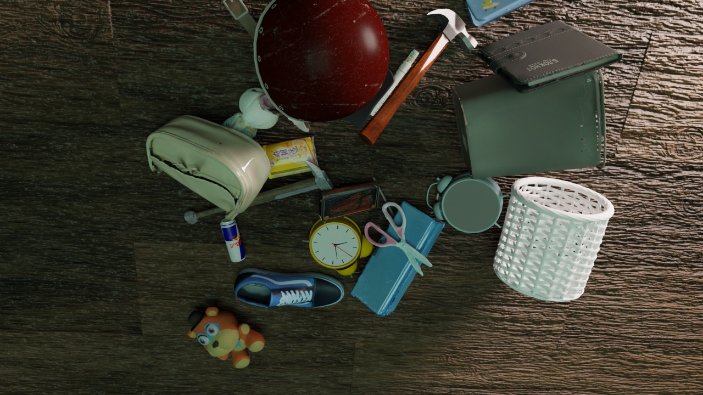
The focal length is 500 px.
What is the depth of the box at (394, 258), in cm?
107.7
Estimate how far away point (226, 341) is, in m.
1.09
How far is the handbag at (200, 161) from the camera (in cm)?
91.3
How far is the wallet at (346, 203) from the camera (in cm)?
102.4
